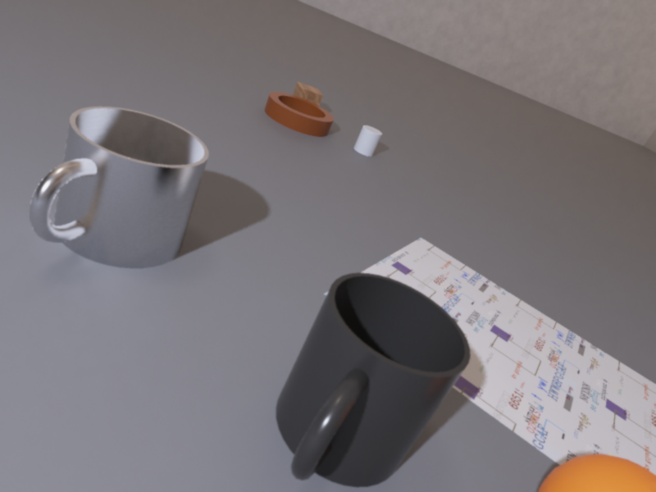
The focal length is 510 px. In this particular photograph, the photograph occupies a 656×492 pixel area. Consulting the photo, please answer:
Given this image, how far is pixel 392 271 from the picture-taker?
0.472m

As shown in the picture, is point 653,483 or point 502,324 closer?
point 653,483

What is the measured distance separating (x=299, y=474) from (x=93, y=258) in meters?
0.198

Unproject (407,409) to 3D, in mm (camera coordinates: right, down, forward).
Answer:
(36, 74, 230)

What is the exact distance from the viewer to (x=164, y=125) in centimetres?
36.6

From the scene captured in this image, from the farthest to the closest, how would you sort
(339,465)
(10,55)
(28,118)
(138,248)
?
(10,55) > (28,118) > (138,248) > (339,465)

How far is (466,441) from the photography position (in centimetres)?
31.4

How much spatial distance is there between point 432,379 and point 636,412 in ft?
0.987

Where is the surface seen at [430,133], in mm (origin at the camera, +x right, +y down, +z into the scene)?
(219, -242, 1097)

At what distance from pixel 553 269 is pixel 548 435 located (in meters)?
0.342

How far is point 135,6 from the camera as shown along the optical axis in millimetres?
1052

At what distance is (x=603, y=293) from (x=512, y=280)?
166mm

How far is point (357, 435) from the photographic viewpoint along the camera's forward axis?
0.237 m

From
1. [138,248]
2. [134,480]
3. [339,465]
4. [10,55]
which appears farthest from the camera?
[10,55]

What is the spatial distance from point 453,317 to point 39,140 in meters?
0.382

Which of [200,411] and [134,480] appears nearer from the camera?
[134,480]

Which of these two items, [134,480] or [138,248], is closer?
[134,480]

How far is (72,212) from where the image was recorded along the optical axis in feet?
1.033

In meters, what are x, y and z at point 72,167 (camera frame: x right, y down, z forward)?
(-0.140, -0.043, 0.281)

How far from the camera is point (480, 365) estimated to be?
1.291 ft

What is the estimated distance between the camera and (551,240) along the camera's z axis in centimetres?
75.6

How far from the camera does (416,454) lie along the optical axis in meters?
0.289

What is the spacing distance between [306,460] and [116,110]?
0.268m
